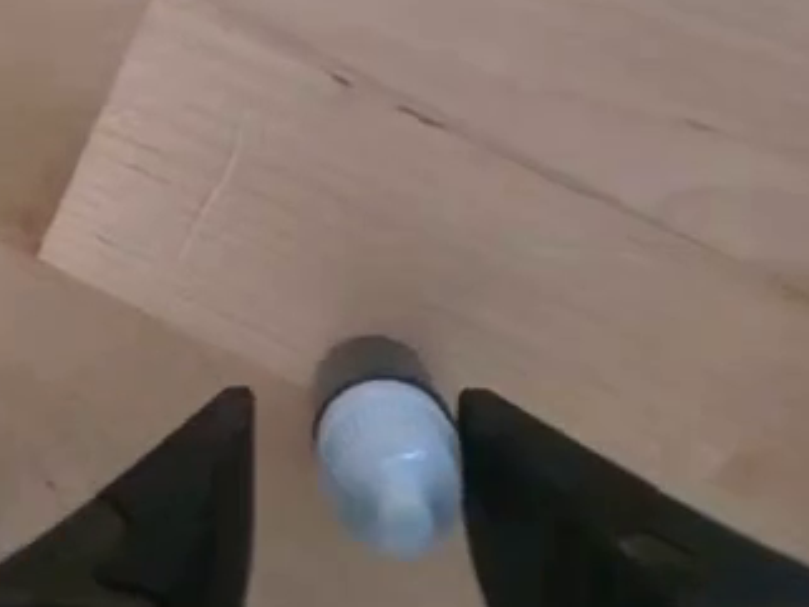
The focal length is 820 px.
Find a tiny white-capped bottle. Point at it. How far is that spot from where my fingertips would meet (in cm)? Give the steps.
Where the fingertips would meet: at (375, 431), depth ~ 10.9 cm
Tiny white-capped bottle: at (384, 426), depth ~ 9.5 cm
Ahead = object depth - fingertip depth = 9.5 - 10.9 = -1.4 cm
Right of the fingertips ~ 0.0 cm
Down from the fingertips ~ -0.3 cm
Total distance = sqrt(ahead**2 + right**2 + down**2) = sqrt((-1.4)**2 + 0.0**2 + (-0.3)**2) = 1.4 cm
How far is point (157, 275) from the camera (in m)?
0.129
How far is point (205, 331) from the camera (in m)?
0.130
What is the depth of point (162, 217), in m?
0.128
